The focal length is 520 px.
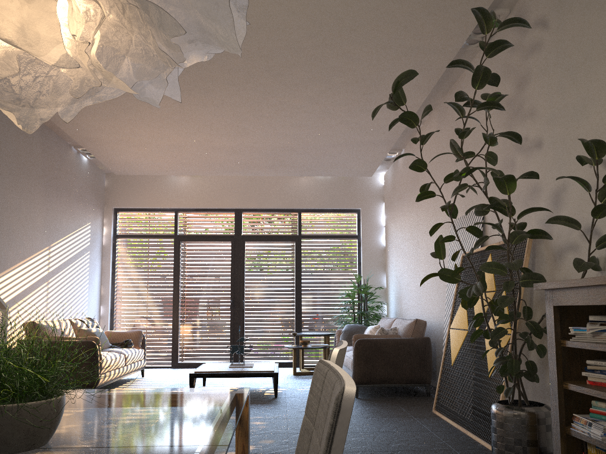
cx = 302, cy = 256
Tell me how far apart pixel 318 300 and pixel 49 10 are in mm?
8711

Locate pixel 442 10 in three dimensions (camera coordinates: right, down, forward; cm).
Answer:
(113, -198, 422)

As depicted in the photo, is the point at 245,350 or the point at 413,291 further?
the point at 413,291

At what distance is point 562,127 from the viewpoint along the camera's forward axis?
3.64 m

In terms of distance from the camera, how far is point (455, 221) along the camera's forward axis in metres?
5.81

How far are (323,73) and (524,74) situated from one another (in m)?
1.96

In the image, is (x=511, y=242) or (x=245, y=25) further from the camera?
(x=511, y=242)

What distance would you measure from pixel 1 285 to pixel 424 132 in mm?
5587

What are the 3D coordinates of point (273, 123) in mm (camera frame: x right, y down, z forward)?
(-386, -1705, 6762)

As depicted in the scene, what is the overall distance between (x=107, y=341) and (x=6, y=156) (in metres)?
2.78

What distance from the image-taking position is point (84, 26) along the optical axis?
140cm

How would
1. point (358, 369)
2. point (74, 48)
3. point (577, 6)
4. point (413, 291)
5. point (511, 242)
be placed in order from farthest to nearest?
1. point (413, 291)
2. point (358, 369)
3. point (577, 6)
4. point (511, 242)
5. point (74, 48)

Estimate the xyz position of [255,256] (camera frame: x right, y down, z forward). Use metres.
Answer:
(-0.88, 0.01, 9.73)

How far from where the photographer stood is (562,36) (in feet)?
11.9

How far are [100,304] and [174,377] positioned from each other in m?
2.27

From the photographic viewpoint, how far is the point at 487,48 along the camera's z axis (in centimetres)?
360

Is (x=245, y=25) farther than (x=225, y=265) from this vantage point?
No

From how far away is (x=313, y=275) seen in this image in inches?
384

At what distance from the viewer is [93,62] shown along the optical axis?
52.9 inches

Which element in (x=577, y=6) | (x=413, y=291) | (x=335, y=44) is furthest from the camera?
(x=413, y=291)

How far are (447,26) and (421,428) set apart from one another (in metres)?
3.45

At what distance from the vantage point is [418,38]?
4.65 metres

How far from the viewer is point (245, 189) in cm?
968
